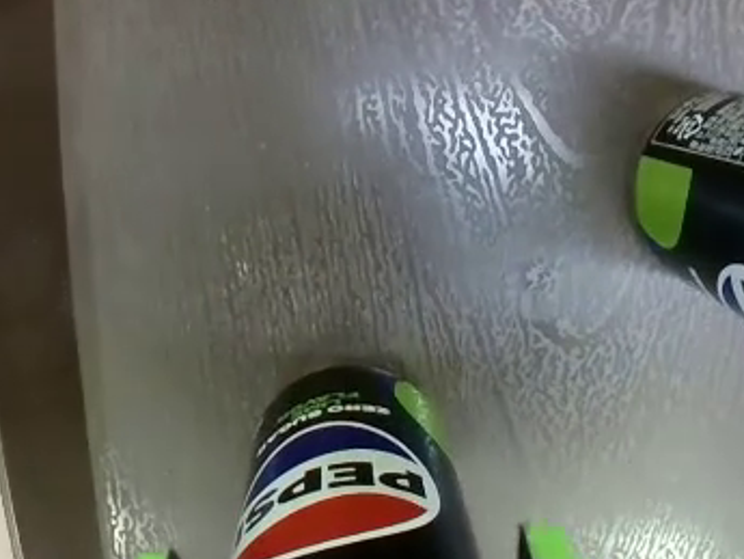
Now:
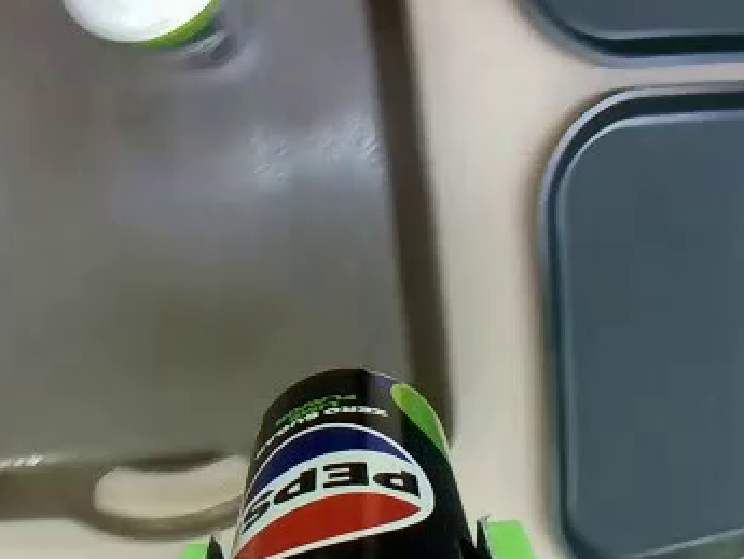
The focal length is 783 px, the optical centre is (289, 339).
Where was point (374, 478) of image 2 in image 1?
moved
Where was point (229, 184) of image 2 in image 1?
[677, 453]
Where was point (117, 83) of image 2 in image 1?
[564, 269]
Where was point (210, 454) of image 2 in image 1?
out of view
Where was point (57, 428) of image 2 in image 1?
out of view
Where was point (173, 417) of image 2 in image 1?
out of view
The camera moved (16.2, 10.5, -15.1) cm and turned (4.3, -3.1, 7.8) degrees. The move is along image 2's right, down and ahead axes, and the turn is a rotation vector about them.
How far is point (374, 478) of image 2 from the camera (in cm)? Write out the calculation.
Same point in image 1: it moved, so can't triangulate
Estimated depth ≈ 15.8 cm
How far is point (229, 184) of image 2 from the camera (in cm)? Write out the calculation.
Same point in image 1: (677, 453)
Lens distortion: too large to triangulate
Estimated depth ≈ 35.9 cm
